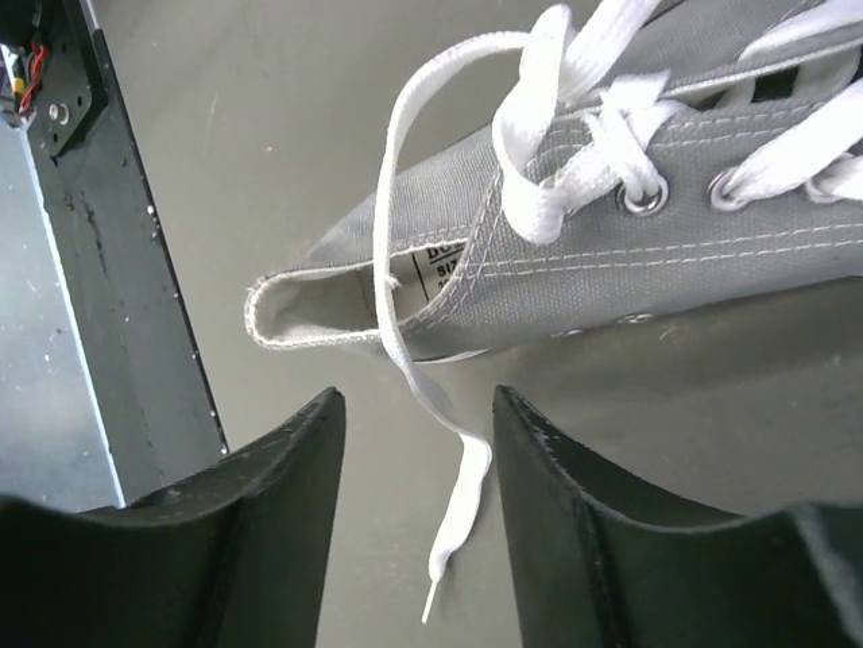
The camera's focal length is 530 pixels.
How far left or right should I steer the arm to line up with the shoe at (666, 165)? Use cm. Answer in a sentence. I need to move sideways to line up with the shoe at (666, 165), and the move is 4.9 centimetres right.
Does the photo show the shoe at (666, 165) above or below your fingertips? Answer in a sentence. The shoe at (666, 165) appears above the fingertips in the photo.
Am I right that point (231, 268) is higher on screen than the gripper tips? Yes.
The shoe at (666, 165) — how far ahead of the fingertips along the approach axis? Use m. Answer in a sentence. Depth-wise, along the approach, the shoe at (666, 165) lies in front of the fingers by 0.008 metres.
